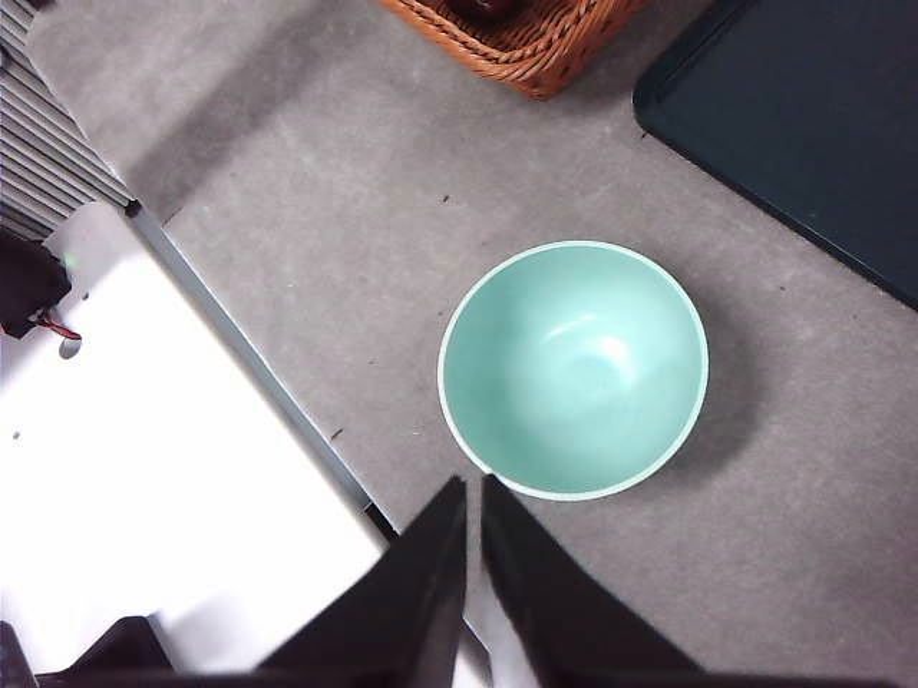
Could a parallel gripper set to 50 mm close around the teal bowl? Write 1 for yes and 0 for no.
0
